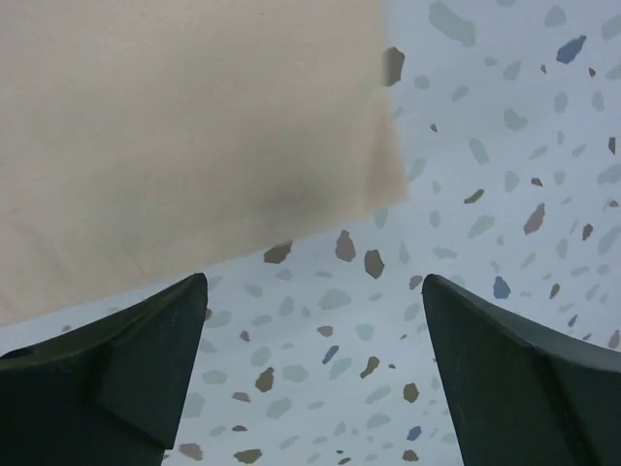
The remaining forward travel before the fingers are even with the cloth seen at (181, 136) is 74 millimeters.
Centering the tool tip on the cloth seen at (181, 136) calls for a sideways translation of 65 millimeters to the left.
